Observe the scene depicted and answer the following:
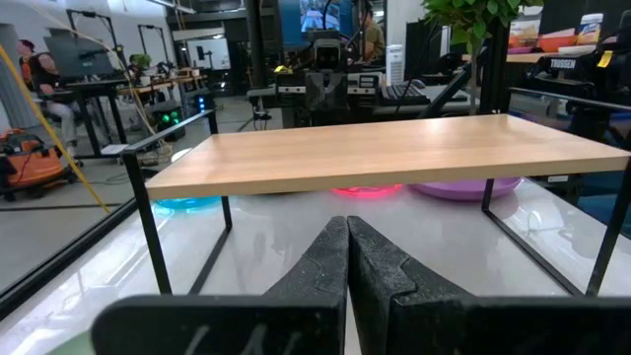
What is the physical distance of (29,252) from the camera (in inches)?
81.73

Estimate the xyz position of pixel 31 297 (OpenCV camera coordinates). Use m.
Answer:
(-0.339, 0.137, 0.373)

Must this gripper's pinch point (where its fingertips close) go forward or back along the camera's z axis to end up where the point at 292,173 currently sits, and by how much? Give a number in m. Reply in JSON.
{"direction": "forward", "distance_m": 0.161}

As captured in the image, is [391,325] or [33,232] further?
[33,232]

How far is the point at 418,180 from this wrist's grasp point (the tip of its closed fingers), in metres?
0.168

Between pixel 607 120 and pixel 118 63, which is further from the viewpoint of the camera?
pixel 118 63

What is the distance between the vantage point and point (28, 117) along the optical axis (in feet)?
10.321

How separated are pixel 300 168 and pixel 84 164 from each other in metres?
4.723

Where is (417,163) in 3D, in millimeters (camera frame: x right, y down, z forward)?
(85, -15, 273)

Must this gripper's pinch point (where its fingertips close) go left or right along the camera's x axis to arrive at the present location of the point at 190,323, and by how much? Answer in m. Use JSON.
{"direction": "left", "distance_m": 0.025}

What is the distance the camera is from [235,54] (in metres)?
3.810

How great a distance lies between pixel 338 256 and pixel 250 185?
0.640 ft

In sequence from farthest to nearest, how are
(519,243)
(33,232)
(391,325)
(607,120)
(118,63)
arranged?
1. (118,63)
2. (33,232)
3. (607,120)
4. (519,243)
5. (391,325)

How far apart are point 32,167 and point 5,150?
240 millimetres

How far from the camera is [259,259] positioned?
41.0 cm

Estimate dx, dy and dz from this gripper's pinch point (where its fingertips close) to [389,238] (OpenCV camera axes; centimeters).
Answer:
(8.7, 5.8, 32.2)

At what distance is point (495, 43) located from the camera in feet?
2.018

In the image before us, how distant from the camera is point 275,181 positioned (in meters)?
0.259

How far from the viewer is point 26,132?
3162 mm

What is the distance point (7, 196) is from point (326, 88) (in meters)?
3.976

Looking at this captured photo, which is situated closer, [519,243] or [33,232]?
[519,243]

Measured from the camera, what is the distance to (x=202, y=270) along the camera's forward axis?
0.390m

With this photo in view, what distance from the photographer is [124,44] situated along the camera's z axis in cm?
373.1

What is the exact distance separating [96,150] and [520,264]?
4.568 meters

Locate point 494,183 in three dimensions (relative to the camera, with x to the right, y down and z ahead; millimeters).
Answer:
(293, 5, 527)

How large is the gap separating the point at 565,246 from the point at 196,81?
420.9cm

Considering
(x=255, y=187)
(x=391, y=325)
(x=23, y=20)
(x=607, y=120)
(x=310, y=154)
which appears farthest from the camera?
(x=23, y=20)
